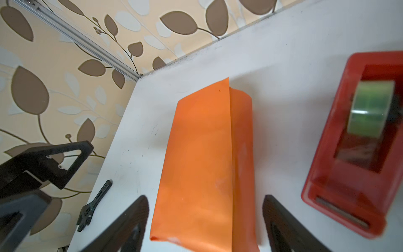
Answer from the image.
1. Straight-line distance, gripper fingertips to the paper @ (x=207, y=163)? Give it in inches. Round it.
around 4 inches
2. Q: lateral offset of the red tape dispenser @ (x=359, y=141) from the end effector's fingertips. Give it in inches. Round it.
5 inches to the right
3. How far away from the viewer does the red tape dispenser @ (x=359, y=141) sit? Give it in inches. Round it.
around 5 inches
4. Please tell me if, in the camera image, the end effector must shift up or down to be aimed at the red tape dispenser @ (x=359, y=141).
up
